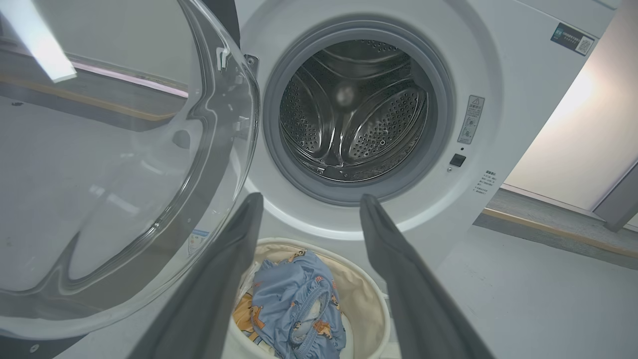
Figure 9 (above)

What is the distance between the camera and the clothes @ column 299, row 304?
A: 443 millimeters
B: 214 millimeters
A
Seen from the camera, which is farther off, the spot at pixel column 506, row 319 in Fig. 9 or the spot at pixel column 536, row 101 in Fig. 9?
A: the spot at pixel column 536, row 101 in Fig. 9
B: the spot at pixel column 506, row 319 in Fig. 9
B
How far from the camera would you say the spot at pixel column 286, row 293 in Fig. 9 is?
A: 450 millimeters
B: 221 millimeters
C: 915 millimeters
A
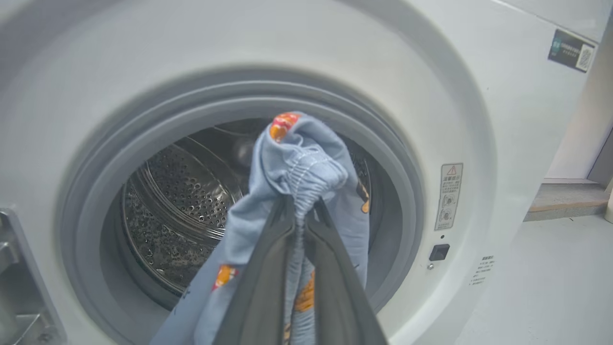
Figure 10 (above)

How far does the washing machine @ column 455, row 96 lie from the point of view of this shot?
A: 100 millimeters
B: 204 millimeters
B
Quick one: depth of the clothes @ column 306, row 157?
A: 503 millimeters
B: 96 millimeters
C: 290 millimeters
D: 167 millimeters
B
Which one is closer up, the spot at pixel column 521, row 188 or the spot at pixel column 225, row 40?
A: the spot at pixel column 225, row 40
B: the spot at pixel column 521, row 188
A
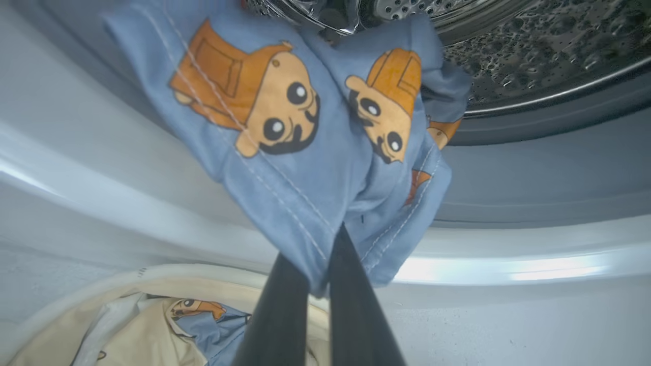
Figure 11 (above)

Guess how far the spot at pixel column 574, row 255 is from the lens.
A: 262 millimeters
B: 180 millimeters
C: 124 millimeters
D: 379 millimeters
B
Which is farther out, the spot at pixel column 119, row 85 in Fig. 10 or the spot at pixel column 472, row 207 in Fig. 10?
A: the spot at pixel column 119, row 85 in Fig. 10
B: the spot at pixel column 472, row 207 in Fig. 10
B
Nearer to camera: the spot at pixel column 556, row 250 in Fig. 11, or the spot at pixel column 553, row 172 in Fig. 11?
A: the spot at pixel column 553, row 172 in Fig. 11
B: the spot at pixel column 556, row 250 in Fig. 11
A
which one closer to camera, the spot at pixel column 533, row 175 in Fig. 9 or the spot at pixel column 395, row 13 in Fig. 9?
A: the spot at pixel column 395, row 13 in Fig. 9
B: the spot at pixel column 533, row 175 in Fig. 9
A
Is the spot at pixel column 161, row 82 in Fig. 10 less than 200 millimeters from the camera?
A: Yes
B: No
A
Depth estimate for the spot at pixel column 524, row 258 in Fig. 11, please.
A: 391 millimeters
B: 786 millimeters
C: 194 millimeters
C
